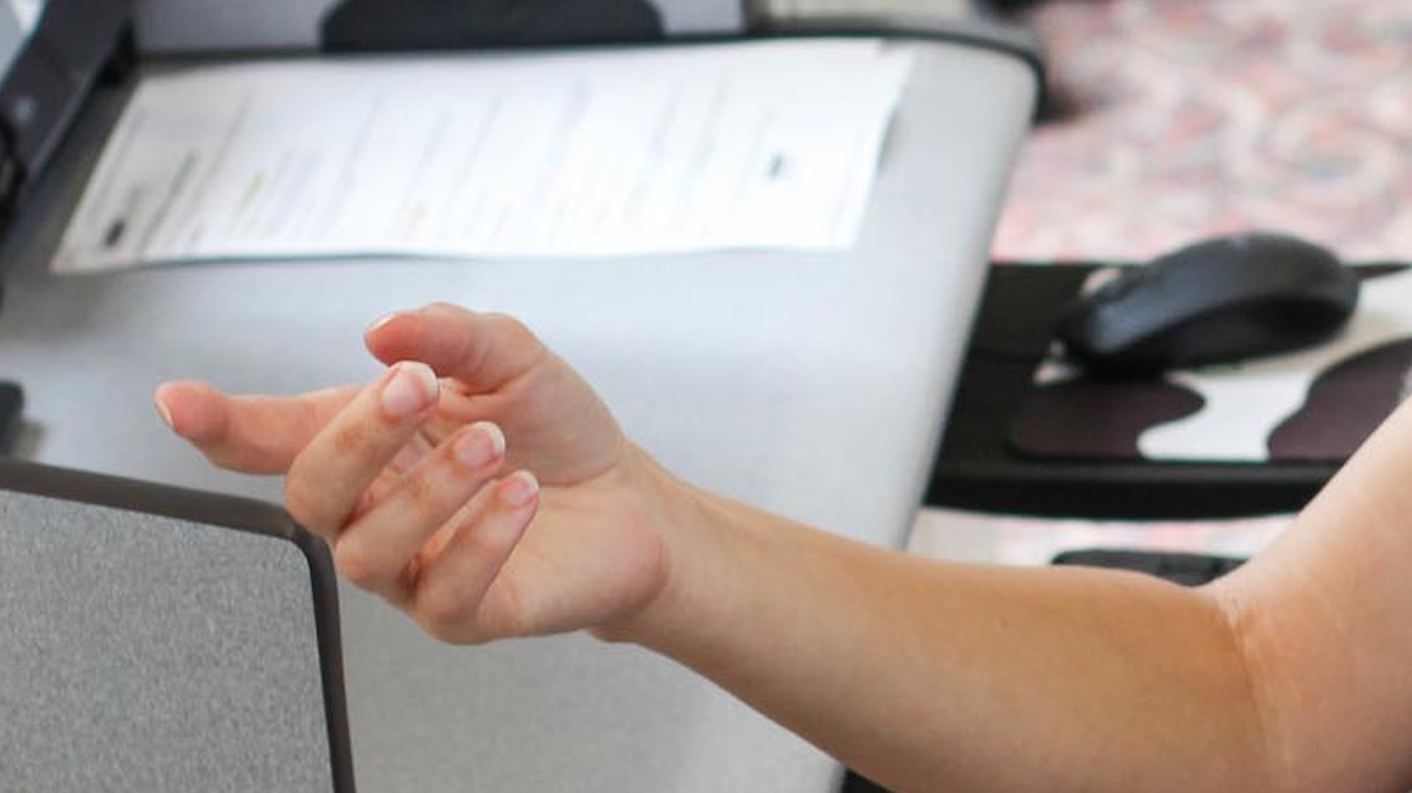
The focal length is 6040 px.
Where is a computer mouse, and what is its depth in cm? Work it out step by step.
Position in the image: (1211, 307)
Edges: (1060, 336), (1355, 280)
Size in the image = sqrt((1355 - 1060)**2 + (336 - 280)**2) = 300 px
Actual size ~ 10.7 cm
Distance from the camera = focal length * actual size / size in the image = 6040 * 10.7 / 300 = 215.4 cm
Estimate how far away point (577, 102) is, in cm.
226.2
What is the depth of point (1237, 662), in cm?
181.0
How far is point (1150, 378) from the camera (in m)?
2.169
